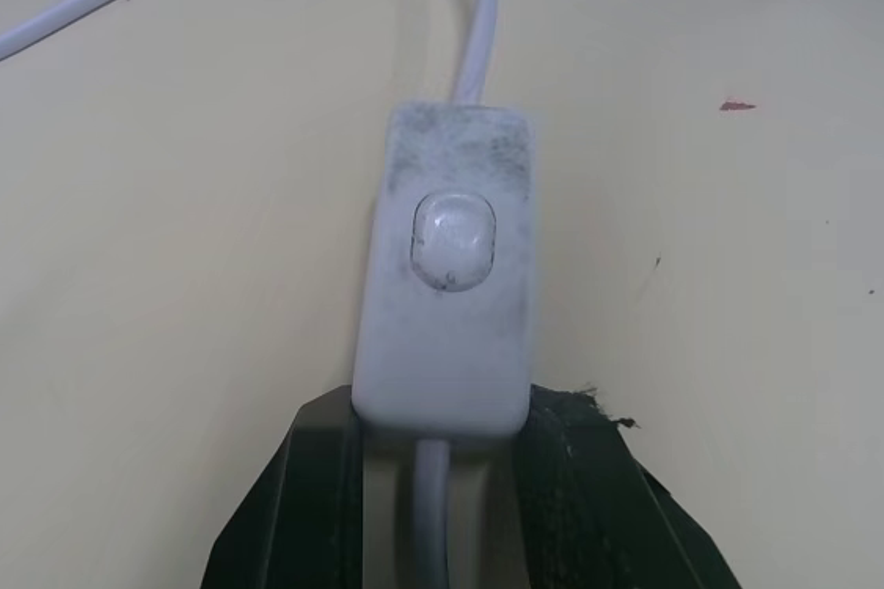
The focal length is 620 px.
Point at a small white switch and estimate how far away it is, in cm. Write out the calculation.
Pixel: (448, 283)
Endpoints: (412, 238), (494, 244)
Span in pixels = sqrt((494 - 412)^2 + (244 - 238)^2) = 82 px
Real span: about 1.1 cm
Distance = focal length * real span / span in pixels = 620 * 1.1 / 82 = 8.3 cm
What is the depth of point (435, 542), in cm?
8.8
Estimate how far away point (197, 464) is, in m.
0.103
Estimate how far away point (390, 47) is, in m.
0.148
